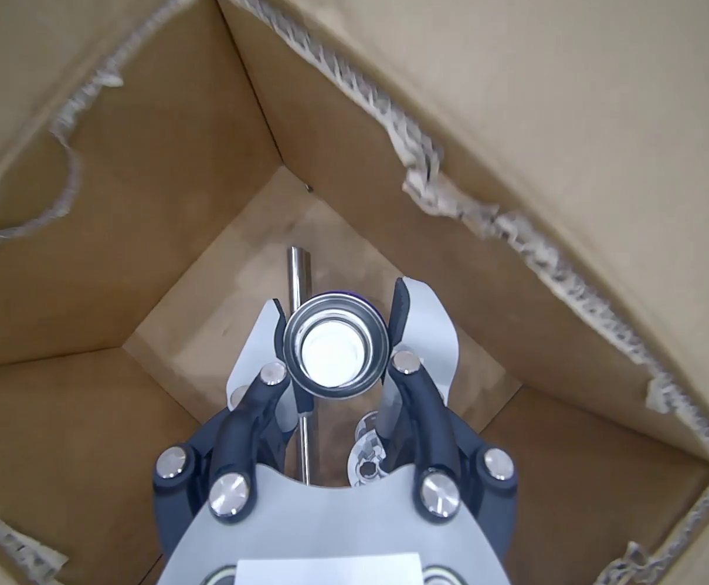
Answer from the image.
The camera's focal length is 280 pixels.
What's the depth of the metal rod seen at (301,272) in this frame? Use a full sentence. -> The camera is separated from the metal rod seen at (301,272) by 24.3 cm.
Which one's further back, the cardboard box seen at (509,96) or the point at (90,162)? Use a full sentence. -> In this photo, of the cardboard box seen at (509,96) and the point at (90,162), the more distant one is the point at (90,162).
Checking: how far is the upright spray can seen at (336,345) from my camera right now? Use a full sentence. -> From the lens, the upright spray can seen at (336,345) is about 12.7 cm away.
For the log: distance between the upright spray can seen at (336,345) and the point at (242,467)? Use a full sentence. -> The distance of the upright spray can seen at (336,345) from the point at (242,467) is about 6.6 cm.
